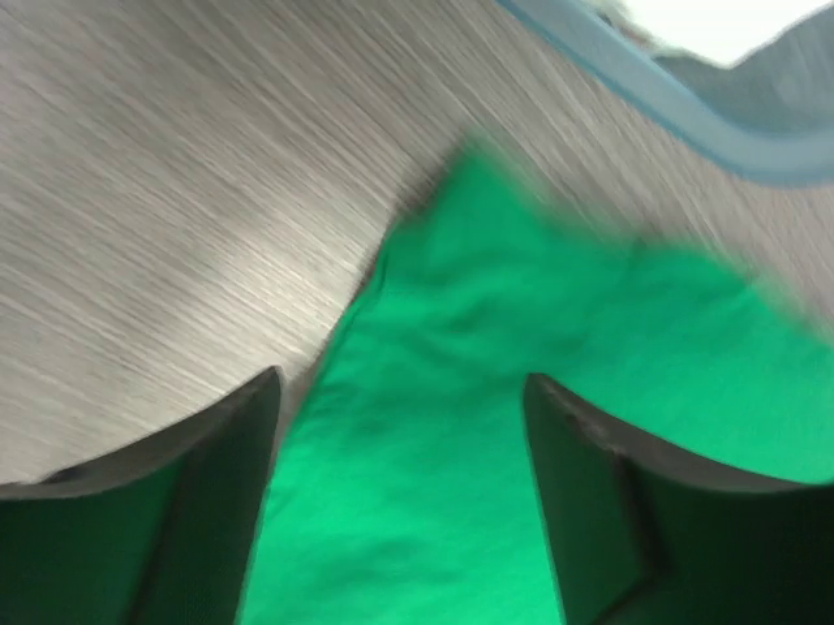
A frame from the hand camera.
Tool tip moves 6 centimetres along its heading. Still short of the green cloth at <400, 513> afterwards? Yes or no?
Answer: No.
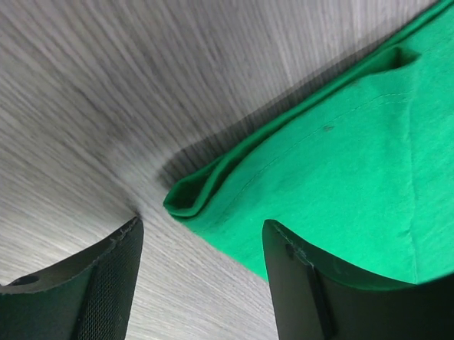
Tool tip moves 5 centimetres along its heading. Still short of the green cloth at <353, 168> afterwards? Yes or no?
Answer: No.
